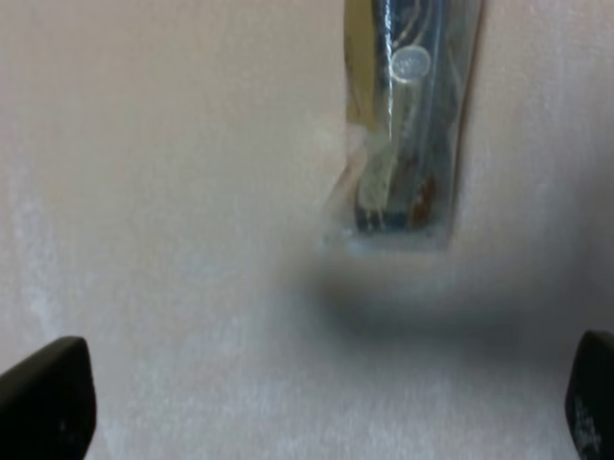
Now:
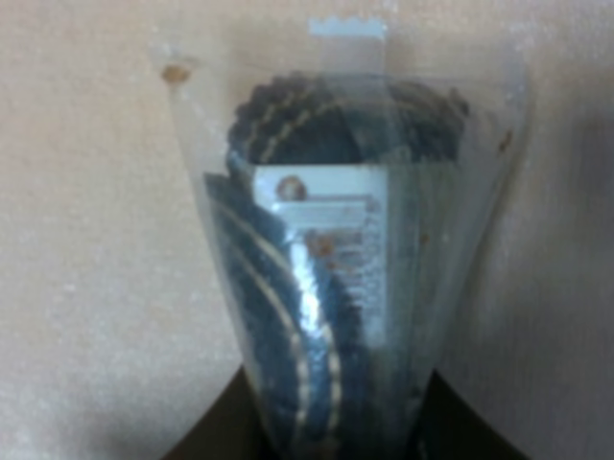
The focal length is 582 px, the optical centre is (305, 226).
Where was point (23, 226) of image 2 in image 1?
out of view
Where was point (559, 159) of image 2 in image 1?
out of view
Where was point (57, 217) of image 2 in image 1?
out of view
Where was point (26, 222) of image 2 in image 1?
out of view
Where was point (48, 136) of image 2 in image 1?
out of view
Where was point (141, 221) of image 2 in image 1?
out of view
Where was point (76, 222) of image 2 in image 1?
out of view
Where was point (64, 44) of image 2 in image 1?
out of view
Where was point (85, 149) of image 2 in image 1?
out of view
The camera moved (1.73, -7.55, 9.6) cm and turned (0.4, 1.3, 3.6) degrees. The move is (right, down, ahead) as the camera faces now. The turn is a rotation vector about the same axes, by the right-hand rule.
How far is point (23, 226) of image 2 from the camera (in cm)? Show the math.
In image 1: out of view, so can't triangulate
Depth by eye ≈ 9.5 cm
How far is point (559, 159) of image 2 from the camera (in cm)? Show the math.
In image 1: out of view, so can't triangulate
Depth by eye ≈ 9.3 cm
